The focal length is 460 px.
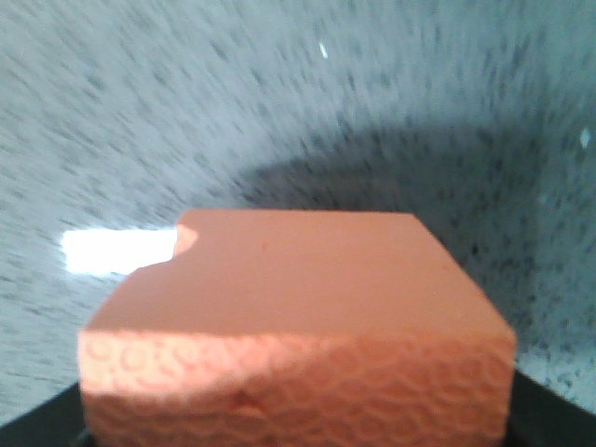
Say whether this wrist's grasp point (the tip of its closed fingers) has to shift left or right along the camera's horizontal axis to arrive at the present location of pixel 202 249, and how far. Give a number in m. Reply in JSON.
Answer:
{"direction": "left", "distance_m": 0.021}

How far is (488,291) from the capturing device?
0.459ft

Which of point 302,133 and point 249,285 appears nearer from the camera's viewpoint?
point 249,285

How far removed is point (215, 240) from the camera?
0.314 ft

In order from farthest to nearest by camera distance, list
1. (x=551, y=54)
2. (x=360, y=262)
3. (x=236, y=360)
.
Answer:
(x=551, y=54) → (x=360, y=262) → (x=236, y=360)

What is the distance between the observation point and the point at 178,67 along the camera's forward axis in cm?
13.6

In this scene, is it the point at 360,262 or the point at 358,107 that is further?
the point at 358,107

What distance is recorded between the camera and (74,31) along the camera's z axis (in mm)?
136

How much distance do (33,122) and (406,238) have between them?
0.392ft

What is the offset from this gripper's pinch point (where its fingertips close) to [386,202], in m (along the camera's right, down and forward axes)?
(0.025, -0.035, 0.021)

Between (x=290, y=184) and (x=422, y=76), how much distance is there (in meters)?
0.049

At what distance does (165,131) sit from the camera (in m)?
0.140

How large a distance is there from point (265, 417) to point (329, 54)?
0.099m

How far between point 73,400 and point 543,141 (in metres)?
0.128

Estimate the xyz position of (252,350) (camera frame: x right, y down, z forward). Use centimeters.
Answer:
(-0.6, 1.9, 6.4)

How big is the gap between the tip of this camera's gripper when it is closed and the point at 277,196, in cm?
4.5

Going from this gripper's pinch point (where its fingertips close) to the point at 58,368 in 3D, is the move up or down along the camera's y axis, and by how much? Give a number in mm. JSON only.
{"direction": "down", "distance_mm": 22}

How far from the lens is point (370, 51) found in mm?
129

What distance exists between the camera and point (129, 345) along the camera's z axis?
0.065 metres

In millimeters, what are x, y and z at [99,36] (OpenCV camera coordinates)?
(-58, -52, 136)

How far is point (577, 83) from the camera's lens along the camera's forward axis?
0.410 ft

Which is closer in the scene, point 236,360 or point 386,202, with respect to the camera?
point 236,360

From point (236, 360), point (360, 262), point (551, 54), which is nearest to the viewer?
point (236, 360)

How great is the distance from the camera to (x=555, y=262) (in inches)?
5.35

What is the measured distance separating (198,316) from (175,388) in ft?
0.034

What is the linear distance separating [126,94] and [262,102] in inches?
1.63

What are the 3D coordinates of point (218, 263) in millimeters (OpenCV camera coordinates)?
(-14, 9, 85)
